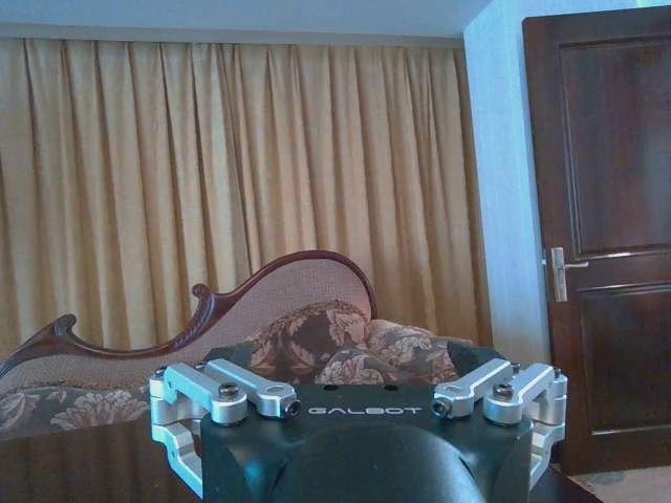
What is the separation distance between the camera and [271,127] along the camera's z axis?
2481 millimetres

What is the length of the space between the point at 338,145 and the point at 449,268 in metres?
1.087

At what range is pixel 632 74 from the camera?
1782 millimetres

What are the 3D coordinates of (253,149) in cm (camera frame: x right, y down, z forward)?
(-46.1, -62.5, 243.3)

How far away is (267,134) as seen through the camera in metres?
2.467

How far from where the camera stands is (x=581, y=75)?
1777 mm

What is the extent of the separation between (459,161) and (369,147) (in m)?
0.623

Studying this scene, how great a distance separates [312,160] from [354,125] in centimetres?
35.6

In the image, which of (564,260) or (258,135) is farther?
(258,135)

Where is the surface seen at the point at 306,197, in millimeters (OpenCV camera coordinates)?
(-146, -345, 2493)

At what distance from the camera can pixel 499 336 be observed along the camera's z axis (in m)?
2.211

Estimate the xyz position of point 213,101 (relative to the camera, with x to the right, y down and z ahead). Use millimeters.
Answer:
(-676, -884, 2351)

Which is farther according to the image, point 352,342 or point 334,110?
point 334,110

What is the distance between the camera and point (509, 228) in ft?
6.784

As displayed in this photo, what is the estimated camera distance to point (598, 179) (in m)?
1.773

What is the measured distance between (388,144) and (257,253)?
1.083 metres

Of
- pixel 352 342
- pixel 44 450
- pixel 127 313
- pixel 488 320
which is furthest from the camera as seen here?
pixel 488 320

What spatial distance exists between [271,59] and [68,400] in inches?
82.03

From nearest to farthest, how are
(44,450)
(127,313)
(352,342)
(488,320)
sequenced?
(44,450), (352,342), (127,313), (488,320)

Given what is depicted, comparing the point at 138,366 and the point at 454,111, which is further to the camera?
the point at 454,111

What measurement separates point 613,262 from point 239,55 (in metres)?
2.264

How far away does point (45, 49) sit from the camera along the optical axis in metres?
2.194

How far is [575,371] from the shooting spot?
177.5cm
